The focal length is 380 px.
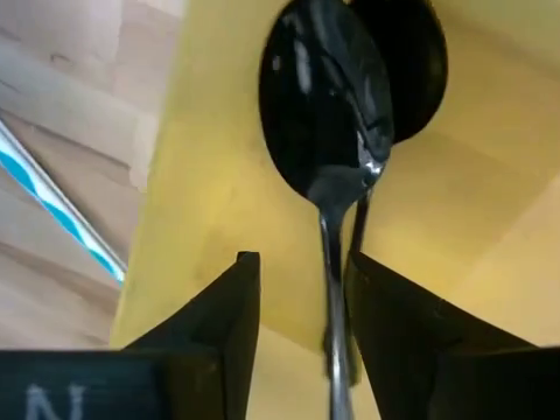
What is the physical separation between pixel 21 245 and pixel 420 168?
248 millimetres

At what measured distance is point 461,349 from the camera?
0.189 feet

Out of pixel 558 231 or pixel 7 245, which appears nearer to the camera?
pixel 558 231

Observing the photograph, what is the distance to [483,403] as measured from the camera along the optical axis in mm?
48

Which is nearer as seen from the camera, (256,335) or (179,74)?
(256,335)

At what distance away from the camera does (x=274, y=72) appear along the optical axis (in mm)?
117

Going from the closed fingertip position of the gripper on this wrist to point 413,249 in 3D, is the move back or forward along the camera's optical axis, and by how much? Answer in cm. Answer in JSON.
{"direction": "forward", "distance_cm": 5.8}

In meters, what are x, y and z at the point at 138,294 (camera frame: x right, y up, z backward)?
(-0.087, -0.052, -0.233)

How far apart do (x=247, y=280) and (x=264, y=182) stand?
0.300 feet

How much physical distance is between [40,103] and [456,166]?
198 mm

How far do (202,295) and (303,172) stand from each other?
2.44 inches

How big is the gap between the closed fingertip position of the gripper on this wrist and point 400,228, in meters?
0.07

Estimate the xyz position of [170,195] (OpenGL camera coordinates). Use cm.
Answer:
(-5.5, 0.7, -19.2)

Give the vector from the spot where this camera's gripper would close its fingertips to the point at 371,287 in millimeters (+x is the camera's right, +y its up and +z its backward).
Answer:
(11, 0, 25)

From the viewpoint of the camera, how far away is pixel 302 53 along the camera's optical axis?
0.11 metres

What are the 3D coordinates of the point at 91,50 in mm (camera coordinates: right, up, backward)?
(-85, 72, -168)

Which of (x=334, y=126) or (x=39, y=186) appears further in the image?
(x=39, y=186)

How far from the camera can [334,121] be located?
11.7cm

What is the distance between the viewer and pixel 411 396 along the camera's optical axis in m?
0.07

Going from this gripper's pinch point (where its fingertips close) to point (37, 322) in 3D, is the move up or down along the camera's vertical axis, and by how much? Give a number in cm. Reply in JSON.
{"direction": "down", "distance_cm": 6.8}

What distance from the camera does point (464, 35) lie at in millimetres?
125

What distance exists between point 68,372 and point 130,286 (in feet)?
0.70

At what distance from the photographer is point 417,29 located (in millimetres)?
117

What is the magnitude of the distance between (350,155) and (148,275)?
0.15 m

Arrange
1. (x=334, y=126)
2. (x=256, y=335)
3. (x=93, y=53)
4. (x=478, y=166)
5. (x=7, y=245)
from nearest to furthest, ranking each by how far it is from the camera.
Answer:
(x=256, y=335), (x=334, y=126), (x=478, y=166), (x=93, y=53), (x=7, y=245)

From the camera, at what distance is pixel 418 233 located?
6.42 inches

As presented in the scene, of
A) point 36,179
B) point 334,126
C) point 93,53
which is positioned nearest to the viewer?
point 334,126
